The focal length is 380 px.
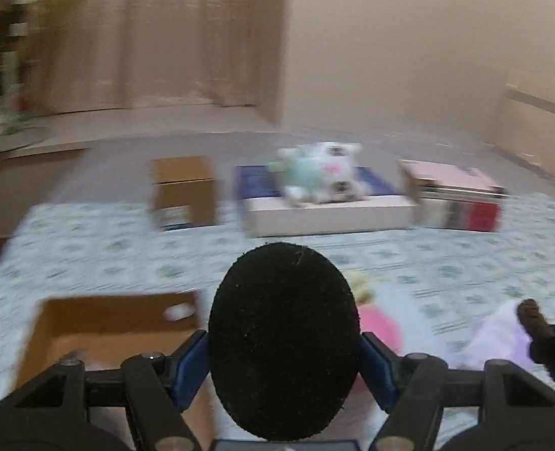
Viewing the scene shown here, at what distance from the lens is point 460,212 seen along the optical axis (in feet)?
2.662

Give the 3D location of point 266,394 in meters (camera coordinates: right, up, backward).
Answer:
(-0.004, -0.062, -0.128)

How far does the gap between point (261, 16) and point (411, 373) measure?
2.049 m

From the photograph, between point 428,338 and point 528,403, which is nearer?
point 528,403

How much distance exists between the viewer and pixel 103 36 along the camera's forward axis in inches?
72.17

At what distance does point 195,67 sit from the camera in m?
2.069

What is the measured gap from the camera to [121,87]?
6.518 ft

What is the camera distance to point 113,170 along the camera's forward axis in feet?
3.378

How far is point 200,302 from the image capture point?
0.454 m

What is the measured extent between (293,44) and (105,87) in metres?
1.214

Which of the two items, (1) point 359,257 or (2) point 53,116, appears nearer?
(1) point 359,257

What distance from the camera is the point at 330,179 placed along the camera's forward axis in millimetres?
733

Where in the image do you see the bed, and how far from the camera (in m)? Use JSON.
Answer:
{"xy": [496, 271], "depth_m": 0.655}

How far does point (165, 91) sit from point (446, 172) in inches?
69.10

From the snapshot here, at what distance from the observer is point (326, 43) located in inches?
56.99

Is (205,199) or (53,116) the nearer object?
(205,199)

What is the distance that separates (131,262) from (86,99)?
1828mm

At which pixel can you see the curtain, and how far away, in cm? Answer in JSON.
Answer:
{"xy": [205, 19], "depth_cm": 193.4}

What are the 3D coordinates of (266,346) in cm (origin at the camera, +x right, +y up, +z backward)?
(-0.4, -4.2, -12.7)
